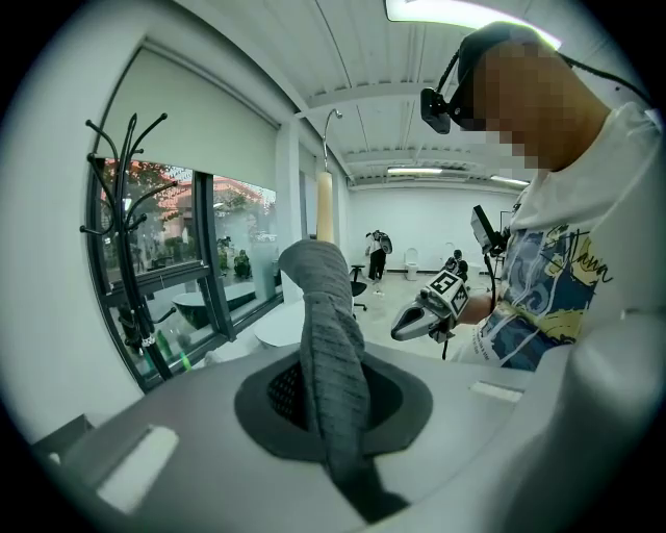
nearer the camera, pixel (376, 340) or pixel (406, 298): Pixel (376, 340).
pixel (246, 237) vs pixel (375, 303) nearer: Pixel (246, 237).
camera proximity pixel (409, 160) vs pixel (251, 185): Pixel (251, 185).
pixel (270, 322) camera depth: 1.14 meters.
true distance pixel (406, 298) to pixel (376, 340): 1.32 meters.
Distance (pixel (270, 322), pixel (375, 303)): 1.90 meters.
